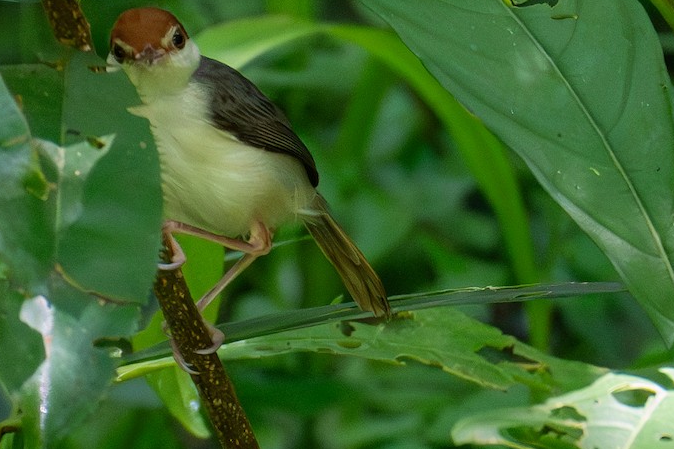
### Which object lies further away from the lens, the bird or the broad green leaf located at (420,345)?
the bird

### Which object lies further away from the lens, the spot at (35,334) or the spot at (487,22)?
the spot at (487,22)

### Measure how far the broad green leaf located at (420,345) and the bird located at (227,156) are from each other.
99 millimetres

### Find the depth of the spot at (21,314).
304 millimetres

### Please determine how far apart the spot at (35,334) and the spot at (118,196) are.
28 millimetres

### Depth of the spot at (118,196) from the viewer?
307 millimetres

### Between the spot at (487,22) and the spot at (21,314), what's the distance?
135 millimetres

